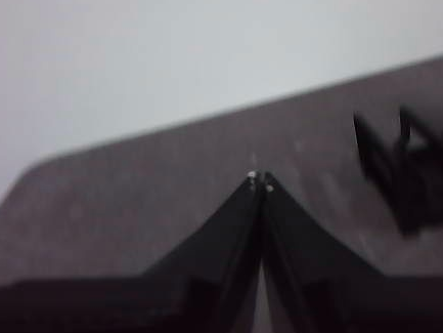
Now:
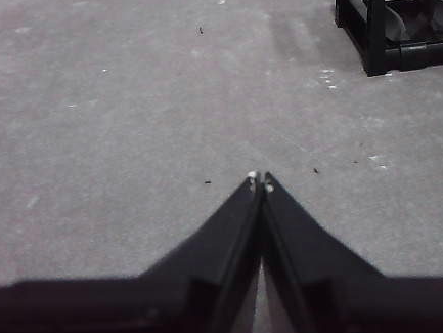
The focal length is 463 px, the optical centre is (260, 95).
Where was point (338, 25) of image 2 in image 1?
[365, 178]
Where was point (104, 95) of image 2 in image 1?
hidden
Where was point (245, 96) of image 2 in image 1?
hidden
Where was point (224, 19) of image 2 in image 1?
hidden
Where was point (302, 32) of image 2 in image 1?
[333, 189]
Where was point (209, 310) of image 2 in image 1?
on the gripper
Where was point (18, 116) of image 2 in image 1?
hidden
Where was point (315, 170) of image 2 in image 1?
out of view
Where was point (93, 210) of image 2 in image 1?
out of view
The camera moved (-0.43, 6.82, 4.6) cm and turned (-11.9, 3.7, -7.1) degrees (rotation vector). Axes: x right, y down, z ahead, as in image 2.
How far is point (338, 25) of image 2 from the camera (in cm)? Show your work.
In image 1: (365, 178)
Lens distortion: small
Corrected for the turn = (365, 178) rotated by (11.9, -3.7, 7.1) degrees = (328, 91)
Shift in y = 91 - 25 = 66 px
Pixels from centre = 91 - 95 = -4 px
Depth = (focal length * move down - pixels from centre * move ahead) / shift = (463 * 6.82 - (-4) * 4.6) / 66 = (3157.66 - (-18.4)) / 66 = 3176.06 / 66 = 48.1 cm
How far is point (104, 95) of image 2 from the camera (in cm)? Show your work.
In image 1: hidden, so can't triangulate
Depth by eye ≈ 40.7 cm
